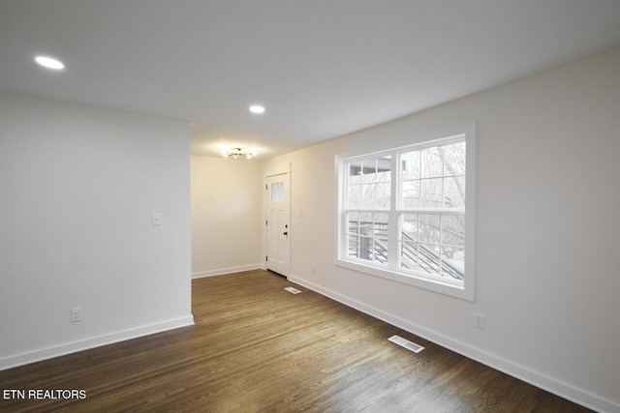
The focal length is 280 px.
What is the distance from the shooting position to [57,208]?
2658 mm

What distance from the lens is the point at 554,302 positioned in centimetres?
210

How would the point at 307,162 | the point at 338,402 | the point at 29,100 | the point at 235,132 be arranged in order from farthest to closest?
the point at 307,162
the point at 235,132
the point at 29,100
the point at 338,402

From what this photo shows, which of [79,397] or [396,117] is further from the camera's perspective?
[396,117]

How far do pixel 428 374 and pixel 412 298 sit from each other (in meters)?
0.89

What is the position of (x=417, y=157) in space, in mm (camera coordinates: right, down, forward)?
(1220, -563, 3191)

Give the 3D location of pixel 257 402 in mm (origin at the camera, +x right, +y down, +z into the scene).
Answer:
(-372, 1384, 1970)

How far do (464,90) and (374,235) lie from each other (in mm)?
1966

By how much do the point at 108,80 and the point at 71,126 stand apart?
0.87m

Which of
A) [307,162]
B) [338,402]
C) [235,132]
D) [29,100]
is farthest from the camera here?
[307,162]

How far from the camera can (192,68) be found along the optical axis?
80.4 inches

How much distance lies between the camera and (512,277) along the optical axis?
232 cm

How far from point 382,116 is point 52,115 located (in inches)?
129

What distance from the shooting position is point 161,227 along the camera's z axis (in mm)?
3186

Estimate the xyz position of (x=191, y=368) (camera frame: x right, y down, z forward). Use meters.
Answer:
(-1.02, 1.39, 2.39)

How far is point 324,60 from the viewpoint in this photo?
1934mm

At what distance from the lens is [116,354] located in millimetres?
2654

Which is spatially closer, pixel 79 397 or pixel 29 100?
pixel 79 397

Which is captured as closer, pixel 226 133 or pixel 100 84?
pixel 100 84

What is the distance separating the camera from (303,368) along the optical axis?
2.41m

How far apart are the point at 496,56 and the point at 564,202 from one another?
3.82 feet

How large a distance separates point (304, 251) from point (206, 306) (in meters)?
1.75

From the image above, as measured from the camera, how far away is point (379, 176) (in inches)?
144
